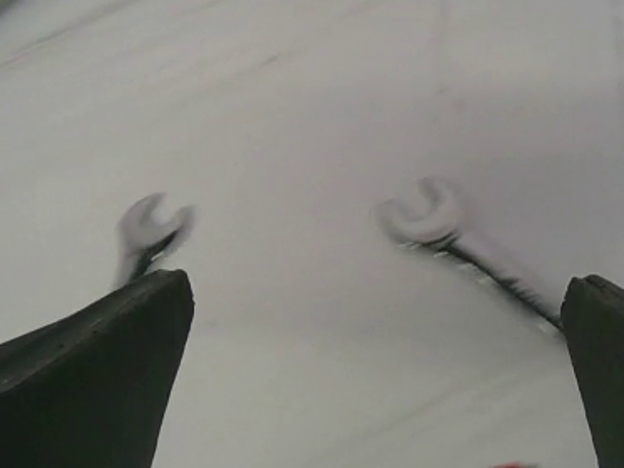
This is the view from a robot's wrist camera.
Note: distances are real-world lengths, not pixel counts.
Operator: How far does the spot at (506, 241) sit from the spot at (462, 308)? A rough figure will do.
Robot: 4 cm
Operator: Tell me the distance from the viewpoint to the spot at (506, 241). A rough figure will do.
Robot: 28 cm
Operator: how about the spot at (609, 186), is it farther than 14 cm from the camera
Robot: yes
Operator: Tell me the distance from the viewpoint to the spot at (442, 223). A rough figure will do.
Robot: 28 cm
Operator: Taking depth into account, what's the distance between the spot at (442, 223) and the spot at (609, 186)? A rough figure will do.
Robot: 8 cm
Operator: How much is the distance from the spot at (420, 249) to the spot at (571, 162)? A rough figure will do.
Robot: 8 cm
